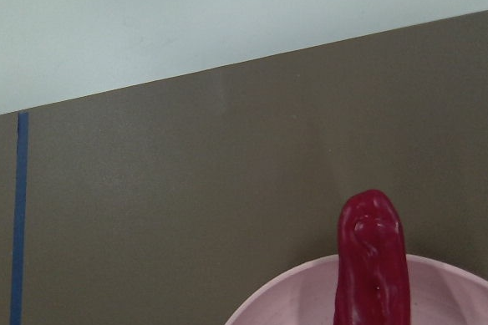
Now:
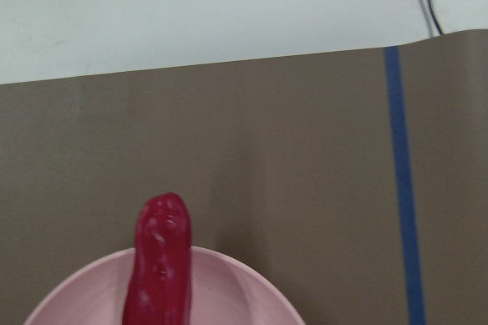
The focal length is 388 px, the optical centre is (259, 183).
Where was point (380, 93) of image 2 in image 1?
out of view
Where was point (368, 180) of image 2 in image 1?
out of view
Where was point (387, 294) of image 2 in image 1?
out of view
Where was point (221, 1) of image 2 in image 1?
out of view
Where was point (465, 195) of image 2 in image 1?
out of view
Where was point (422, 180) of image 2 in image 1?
out of view
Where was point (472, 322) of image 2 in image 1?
out of view
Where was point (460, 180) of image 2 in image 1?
out of view
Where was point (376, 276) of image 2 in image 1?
out of view
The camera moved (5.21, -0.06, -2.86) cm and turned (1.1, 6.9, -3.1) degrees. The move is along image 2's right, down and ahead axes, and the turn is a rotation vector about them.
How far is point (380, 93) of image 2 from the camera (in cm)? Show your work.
In image 1: out of view, so can't triangulate
Estimated depth ≈ 27.0 cm
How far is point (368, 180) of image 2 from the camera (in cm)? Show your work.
In image 1: out of view, so can't triangulate
Estimated depth ≈ 26.0 cm
